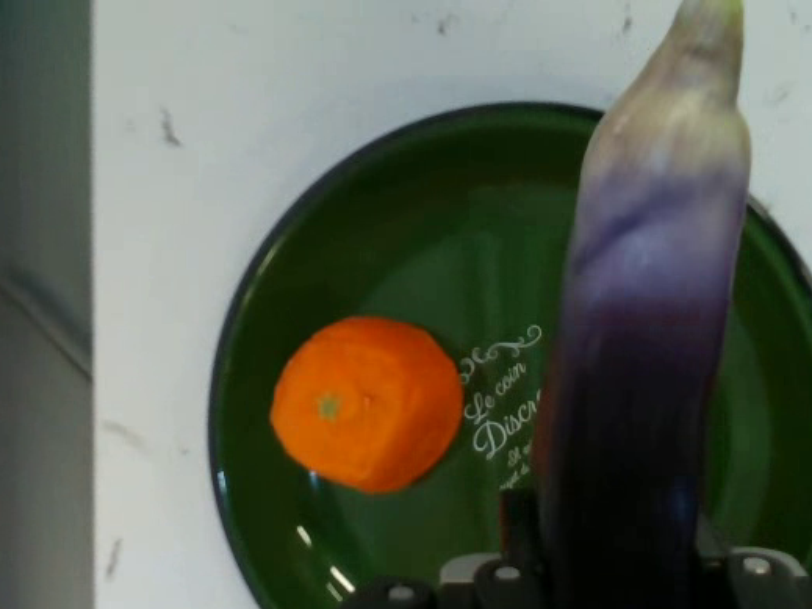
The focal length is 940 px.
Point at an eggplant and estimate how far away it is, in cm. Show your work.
Position in the image: (646, 362)
Endpoints: (560, 325), (721, 346)
Size in pixels = sqrt((721 - 560)^2 + (346 - 325)^2) = 162 px
Physical size: about 2.3 cm
Distance = focal length * physical size / size in pixels = 940 * 2.3 / 162 = 13.3 cm
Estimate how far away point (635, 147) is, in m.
0.13
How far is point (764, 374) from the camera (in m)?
0.32
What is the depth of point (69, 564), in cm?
46.4
